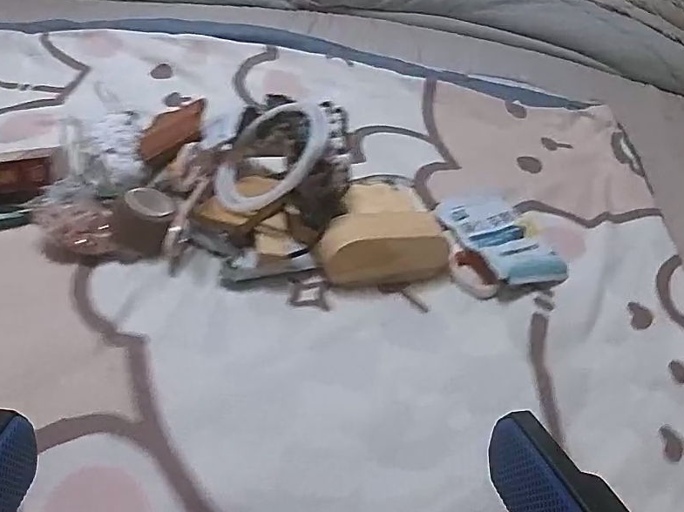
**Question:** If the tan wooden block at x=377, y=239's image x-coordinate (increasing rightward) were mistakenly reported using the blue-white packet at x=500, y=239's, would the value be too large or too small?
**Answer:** Too large.

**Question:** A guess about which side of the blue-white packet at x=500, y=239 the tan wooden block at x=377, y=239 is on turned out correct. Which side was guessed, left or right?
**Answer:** Left.

